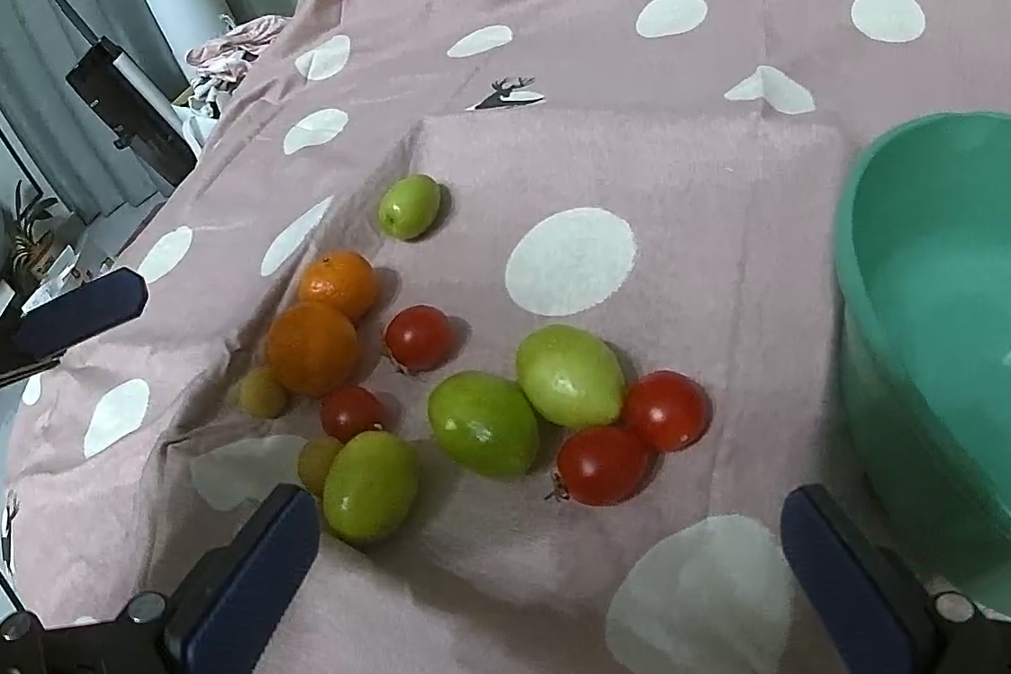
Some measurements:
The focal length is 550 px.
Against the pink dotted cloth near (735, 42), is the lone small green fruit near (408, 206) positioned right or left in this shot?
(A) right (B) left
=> (B) left
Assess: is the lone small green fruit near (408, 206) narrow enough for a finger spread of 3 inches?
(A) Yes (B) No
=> (A) Yes
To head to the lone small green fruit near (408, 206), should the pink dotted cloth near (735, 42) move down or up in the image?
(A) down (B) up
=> (A) down
